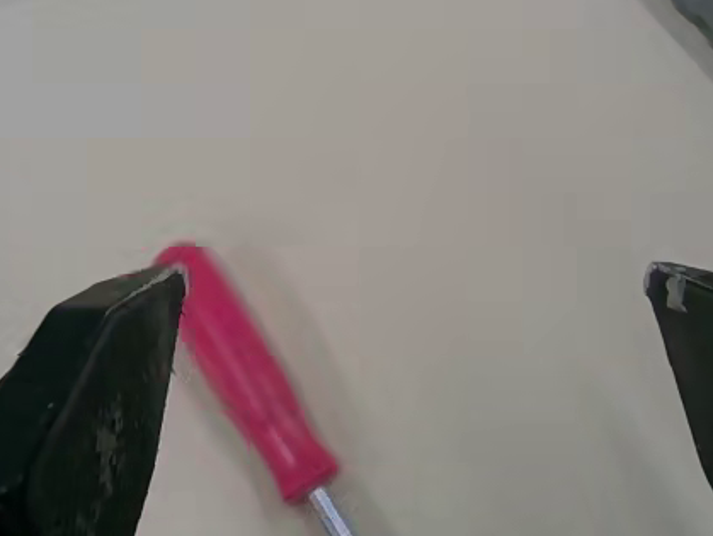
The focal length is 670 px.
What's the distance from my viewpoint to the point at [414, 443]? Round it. 20 cm.
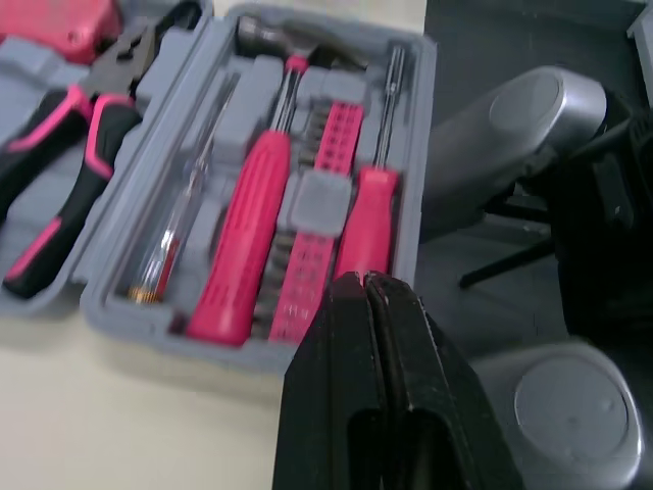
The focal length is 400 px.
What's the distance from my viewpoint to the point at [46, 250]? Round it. 15 cm.
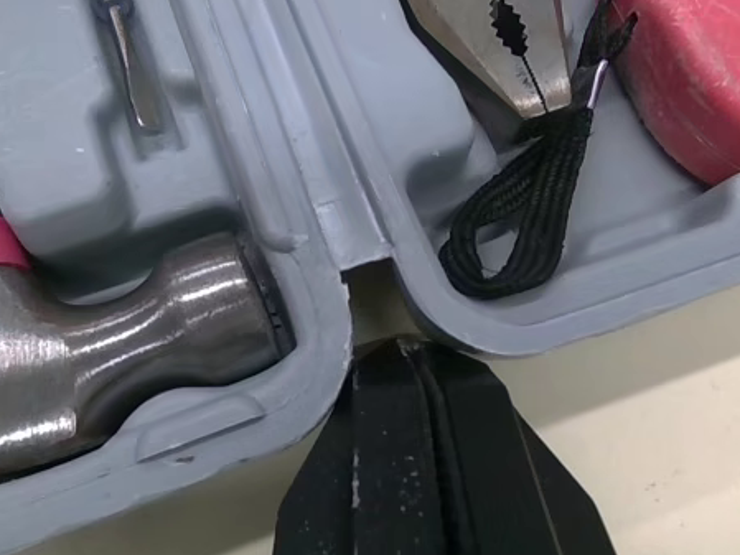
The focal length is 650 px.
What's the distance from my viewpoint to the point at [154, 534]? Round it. 9 cm.
